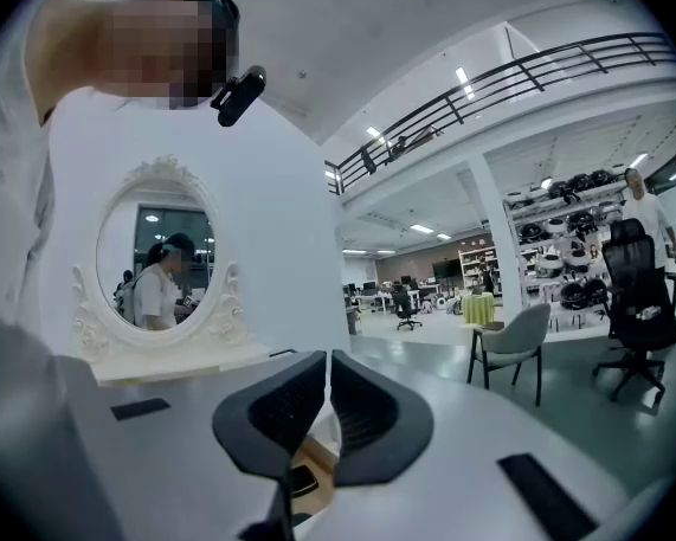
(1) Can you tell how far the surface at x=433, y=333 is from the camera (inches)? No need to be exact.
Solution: 121
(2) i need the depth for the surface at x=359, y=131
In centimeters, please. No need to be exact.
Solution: 399
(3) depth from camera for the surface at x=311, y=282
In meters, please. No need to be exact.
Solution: 0.92
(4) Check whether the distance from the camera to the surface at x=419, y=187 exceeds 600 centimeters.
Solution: no
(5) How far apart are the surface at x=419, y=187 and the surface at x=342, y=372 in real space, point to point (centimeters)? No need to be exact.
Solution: 313
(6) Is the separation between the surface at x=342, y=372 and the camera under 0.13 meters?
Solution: yes
